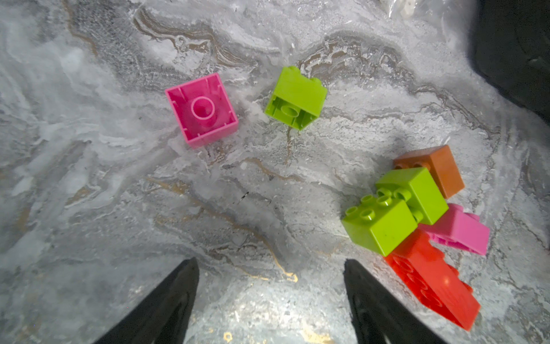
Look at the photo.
[request] What move in the plane perpendicular to the gripper's axis makes the tool tip face the long red brick seen at (432, 283) head-on?
[reply] 10.3 cm right / 3.1 cm down
[request] What move in the plane perpendicular to the gripper's axis makes the tool tip face the lime brick seen at (296, 98) head-on?
[reply] 1.5 cm right / 6.8 cm up
[request] What move in the plane perpendicular to the gripper's axis makes the tool tip face the upturned pink brick seen at (203, 109) head-on?
[reply] 4.2 cm left / 6.2 cm up
[request] Determine if the end effector, advanced 11 cm along its pointing direction, would still be short of the lime brick seen at (296, 98).
[reply] No
[request] tcp to the upturned pink brick seen at (203, 109) along the approach axis, how far
[reply] 5.9 cm
[request] Along the gripper's pointing direction, would the long red brick seen at (432, 283) lie beyond a 3 cm advance?
[reply] No
